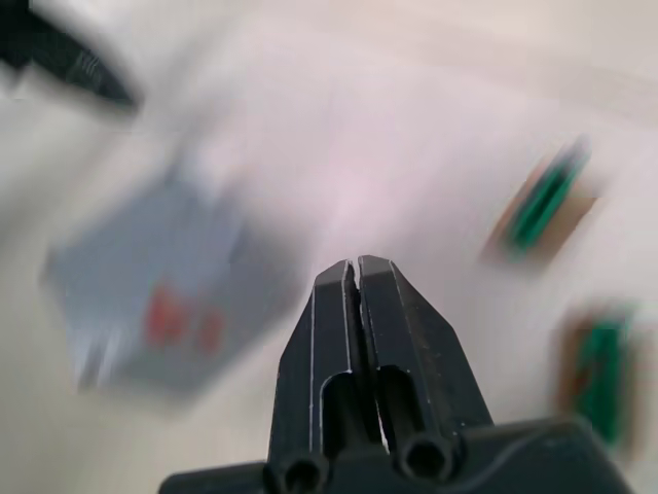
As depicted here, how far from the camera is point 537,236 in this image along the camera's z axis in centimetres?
17.3

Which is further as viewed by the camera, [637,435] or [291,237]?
[291,237]

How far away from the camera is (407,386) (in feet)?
0.201

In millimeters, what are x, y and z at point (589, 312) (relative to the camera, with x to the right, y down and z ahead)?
(102, 27, 156)

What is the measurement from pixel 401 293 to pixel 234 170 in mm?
168

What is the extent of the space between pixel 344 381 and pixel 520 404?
10.8 centimetres

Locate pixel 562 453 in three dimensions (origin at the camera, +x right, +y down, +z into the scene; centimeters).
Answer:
(2.7, 2.4, 4.6)

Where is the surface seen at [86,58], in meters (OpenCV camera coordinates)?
(-0.124, -0.095, 0.203)

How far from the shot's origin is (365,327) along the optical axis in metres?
0.073

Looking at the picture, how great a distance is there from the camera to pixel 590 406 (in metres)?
0.136

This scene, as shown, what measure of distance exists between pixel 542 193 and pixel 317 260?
0.109 meters

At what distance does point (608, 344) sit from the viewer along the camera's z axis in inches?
5.81

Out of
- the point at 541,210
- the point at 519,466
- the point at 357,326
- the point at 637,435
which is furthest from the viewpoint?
the point at 541,210

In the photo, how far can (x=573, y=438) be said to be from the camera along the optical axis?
4.8cm

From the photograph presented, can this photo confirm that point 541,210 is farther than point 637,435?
Yes

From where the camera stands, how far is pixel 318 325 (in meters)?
0.073

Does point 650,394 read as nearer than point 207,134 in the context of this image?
Yes

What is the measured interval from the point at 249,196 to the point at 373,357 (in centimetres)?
15.8

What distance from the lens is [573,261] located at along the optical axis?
16.6 centimetres

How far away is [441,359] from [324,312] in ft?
0.075

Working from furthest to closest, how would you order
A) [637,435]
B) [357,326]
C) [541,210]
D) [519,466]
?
1. [541,210]
2. [637,435]
3. [357,326]
4. [519,466]

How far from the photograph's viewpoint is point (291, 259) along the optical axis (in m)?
0.186

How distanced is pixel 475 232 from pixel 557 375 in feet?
0.219
